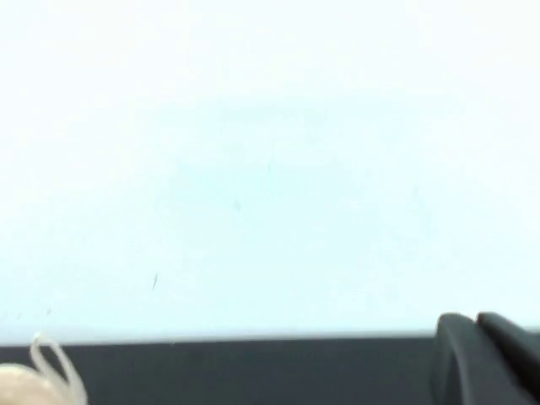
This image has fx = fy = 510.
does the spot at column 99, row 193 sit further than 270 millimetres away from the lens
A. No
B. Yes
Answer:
B.
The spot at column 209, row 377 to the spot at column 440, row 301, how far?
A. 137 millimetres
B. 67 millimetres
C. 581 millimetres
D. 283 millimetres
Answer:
D.
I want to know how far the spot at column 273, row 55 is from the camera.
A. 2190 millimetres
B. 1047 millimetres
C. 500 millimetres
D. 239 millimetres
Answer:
C.
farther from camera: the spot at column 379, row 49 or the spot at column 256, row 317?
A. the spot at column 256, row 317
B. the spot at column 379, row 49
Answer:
A.
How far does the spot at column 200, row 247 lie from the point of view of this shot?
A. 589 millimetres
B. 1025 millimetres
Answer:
A.
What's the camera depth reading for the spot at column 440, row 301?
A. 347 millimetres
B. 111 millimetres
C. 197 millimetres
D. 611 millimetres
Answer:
D.
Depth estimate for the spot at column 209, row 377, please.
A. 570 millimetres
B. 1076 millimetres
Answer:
A.
